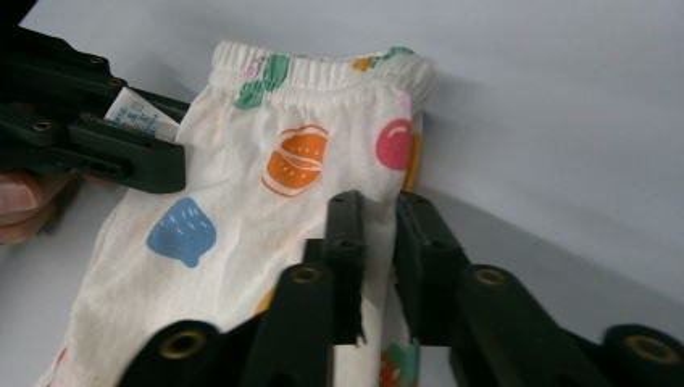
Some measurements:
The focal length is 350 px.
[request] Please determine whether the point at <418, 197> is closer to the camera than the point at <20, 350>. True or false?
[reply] true
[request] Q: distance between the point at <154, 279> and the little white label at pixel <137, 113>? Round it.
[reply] 8 cm
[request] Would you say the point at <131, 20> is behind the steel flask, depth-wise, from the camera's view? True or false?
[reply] I don't see a steel flask.
